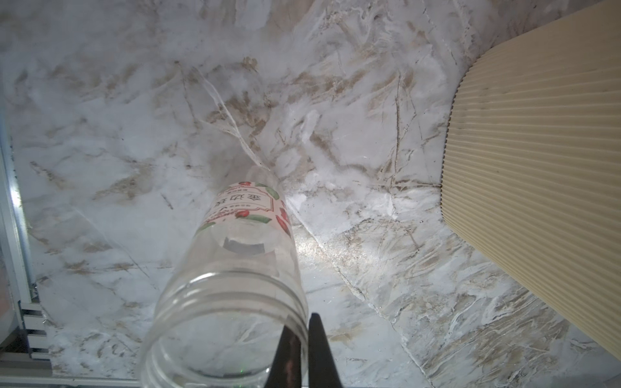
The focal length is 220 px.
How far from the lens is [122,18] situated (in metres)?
0.170

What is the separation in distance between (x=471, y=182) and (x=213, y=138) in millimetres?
248

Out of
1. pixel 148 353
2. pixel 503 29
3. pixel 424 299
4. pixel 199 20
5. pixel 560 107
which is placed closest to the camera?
pixel 148 353

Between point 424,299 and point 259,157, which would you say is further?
point 424,299

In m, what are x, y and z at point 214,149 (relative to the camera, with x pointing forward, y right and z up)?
(0.209, -0.089, 0.047)

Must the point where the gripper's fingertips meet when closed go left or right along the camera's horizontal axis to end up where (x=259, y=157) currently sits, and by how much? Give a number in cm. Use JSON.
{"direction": "left", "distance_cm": 4.7}

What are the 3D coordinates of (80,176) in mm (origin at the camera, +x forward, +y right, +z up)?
(203, -212, 22)

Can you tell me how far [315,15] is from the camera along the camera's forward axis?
7.26 inches

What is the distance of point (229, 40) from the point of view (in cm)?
18.3

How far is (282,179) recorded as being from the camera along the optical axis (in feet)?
0.744

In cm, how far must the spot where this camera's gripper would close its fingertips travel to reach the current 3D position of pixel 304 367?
1.5

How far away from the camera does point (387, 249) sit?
27.2 centimetres

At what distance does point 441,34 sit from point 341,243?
21.8 cm

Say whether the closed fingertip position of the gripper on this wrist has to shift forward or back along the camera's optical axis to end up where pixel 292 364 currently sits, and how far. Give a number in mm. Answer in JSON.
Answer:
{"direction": "back", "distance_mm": 28}

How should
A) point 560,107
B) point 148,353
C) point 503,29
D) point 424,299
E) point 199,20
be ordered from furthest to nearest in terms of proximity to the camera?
1. point 424,299
2. point 503,29
3. point 199,20
4. point 560,107
5. point 148,353

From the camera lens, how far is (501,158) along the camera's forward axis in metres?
0.176

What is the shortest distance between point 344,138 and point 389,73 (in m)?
0.070

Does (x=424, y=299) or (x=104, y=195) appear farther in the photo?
(x=424, y=299)

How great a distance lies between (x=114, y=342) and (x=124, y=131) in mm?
246

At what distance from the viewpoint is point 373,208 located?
25.1 cm

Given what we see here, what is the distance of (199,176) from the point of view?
216 millimetres

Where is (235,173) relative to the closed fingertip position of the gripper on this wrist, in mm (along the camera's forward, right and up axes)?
(123, -72, 77)

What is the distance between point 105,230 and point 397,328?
0.385m

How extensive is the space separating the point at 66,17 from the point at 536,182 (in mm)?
362

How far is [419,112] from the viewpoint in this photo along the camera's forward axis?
0.731ft

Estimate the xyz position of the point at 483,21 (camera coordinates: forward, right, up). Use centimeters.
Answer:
(20.3, 16.4, 15.7)
